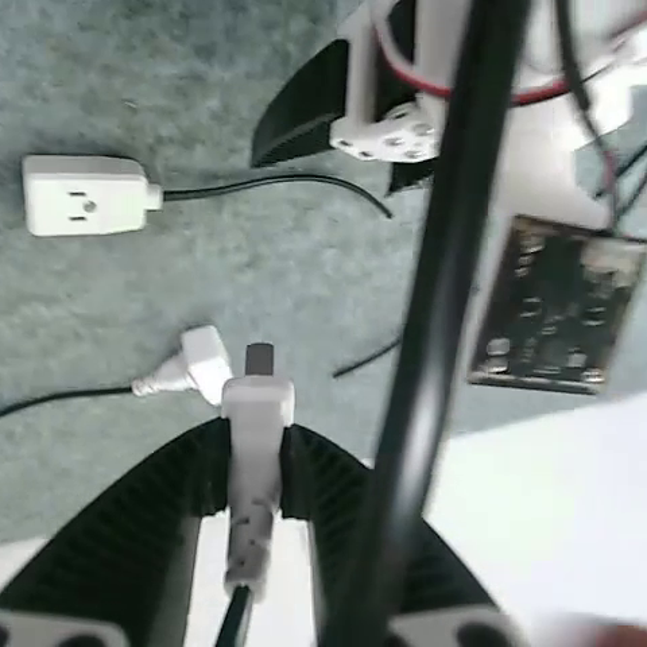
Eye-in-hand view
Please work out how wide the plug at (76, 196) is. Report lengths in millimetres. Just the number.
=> 33
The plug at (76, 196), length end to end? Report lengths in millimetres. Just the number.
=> 59
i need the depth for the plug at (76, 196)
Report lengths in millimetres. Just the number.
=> 259
